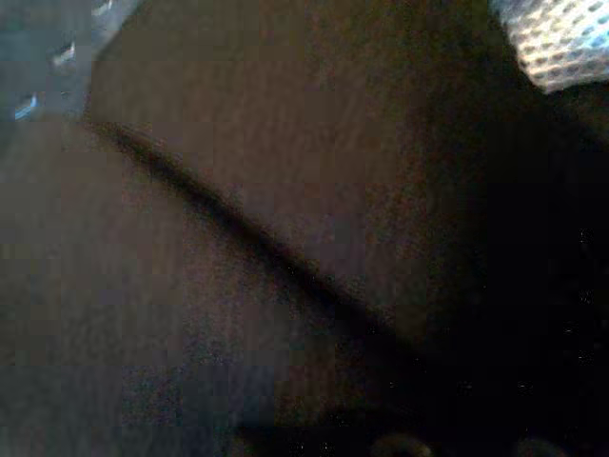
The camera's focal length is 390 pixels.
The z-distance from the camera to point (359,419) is 2.4 inches.
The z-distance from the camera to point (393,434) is 2.2 inches.
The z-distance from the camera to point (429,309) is 2.6 inches.
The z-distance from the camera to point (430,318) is 2.6 inches.
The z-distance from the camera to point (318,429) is 2.3 inches.
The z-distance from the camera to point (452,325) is 2.6 inches.
